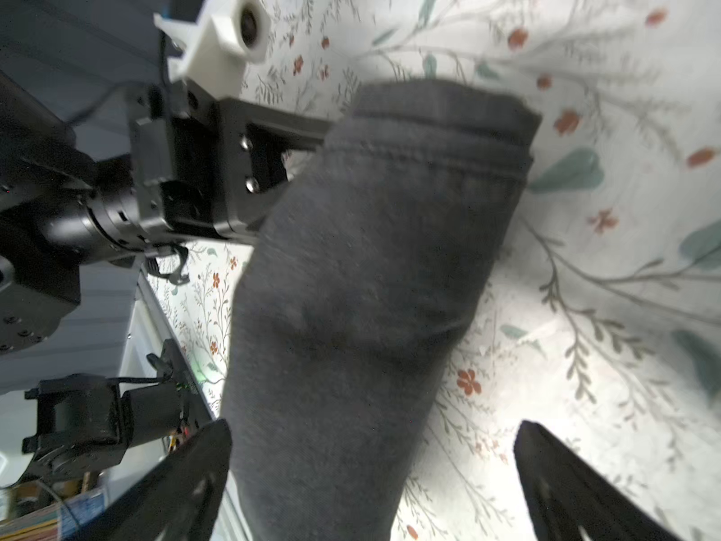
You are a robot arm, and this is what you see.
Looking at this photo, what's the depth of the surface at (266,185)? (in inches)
6.8
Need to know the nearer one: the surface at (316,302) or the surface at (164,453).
surface at (316,302)
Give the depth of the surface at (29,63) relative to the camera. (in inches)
16.6
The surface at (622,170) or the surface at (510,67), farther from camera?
surface at (510,67)
